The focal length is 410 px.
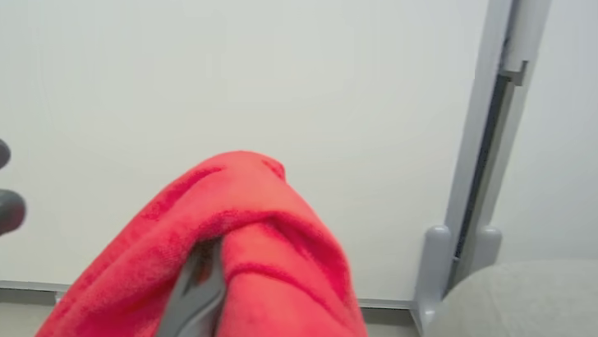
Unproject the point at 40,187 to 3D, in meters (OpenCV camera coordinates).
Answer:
(-0.480, 0.032, 0.685)

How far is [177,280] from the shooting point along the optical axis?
0.275 ft

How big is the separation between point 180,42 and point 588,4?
0.55m

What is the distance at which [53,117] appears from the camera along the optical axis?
0.64 meters

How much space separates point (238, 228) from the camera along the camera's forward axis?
8.7 cm

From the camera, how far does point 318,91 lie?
63.0 cm

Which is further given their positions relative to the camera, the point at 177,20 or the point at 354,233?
the point at 354,233

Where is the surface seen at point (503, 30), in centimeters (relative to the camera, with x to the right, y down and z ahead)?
(27.3, -18.5, 60.4)

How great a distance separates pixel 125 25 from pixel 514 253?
74.3cm

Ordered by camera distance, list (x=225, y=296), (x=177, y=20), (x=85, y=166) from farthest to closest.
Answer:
1. (x=85, y=166)
2. (x=177, y=20)
3. (x=225, y=296)

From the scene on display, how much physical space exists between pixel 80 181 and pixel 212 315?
2.364 ft

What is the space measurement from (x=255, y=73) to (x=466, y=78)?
30.1 cm

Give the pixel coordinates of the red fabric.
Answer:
(255, 226)

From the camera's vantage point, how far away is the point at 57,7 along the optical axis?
576 mm

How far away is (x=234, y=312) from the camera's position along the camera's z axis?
0.217ft

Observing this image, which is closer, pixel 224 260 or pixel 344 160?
pixel 224 260

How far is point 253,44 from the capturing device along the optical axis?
0.60 m

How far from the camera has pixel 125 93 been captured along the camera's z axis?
24.61 inches
